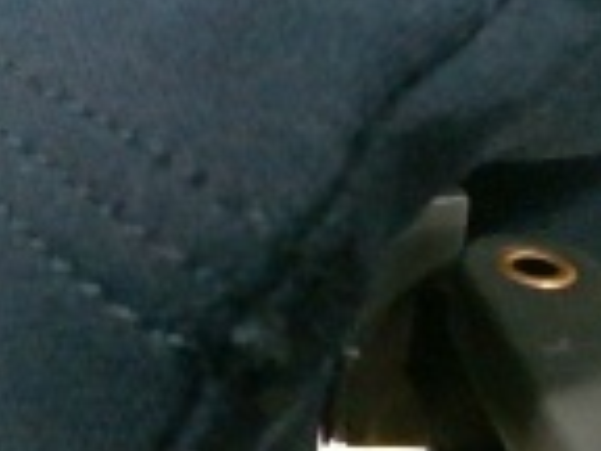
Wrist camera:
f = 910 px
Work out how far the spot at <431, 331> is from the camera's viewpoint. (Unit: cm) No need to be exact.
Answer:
About 9cm from the camera.
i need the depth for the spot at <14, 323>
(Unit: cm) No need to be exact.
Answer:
Depth: 6cm.
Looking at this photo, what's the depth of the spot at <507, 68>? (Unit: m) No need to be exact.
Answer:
Its depth is about 0.06m.
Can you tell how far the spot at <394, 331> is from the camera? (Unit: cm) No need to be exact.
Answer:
About 9cm from the camera.
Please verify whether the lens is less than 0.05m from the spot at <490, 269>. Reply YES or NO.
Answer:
NO
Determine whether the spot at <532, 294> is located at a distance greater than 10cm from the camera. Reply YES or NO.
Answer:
NO
